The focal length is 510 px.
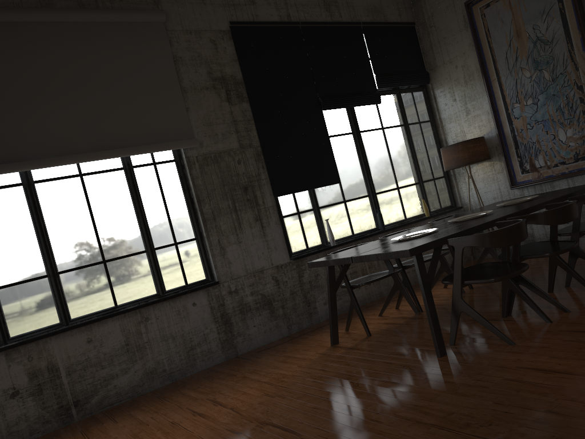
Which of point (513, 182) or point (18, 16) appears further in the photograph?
point (513, 182)

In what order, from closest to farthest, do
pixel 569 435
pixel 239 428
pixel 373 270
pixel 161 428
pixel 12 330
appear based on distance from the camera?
pixel 569 435 → pixel 239 428 → pixel 161 428 → pixel 12 330 → pixel 373 270

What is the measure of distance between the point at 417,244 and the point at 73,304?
12.4 feet

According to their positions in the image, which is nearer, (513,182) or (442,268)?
(442,268)

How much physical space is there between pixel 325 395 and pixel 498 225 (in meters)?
2.34

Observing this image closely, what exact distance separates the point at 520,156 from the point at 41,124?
6812 mm

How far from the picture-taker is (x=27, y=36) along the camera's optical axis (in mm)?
5577

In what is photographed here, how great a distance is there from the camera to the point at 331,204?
7725mm

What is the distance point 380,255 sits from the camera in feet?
15.6

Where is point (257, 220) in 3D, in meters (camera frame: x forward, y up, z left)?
(6.91, 0.21, 0.48)

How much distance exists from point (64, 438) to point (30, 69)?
12.9 ft

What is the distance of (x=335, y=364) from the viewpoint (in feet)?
16.7

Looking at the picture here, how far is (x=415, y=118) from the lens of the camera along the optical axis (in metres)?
8.95

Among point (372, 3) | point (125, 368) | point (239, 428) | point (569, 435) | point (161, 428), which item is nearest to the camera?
point (569, 435)

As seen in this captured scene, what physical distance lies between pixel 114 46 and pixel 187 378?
407 cm

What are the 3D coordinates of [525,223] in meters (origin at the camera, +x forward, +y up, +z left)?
(4.48, 0.11, -2.06)

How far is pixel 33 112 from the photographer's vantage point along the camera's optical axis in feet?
18.2

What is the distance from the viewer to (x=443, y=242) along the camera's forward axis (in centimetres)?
468

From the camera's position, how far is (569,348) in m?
3.93

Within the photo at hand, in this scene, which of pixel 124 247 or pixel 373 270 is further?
pixel 373 270

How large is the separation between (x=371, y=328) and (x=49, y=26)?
16.7ft

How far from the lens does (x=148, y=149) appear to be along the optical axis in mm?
6060

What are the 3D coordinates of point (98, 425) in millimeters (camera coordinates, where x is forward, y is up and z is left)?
(5099, -1910, 1953)
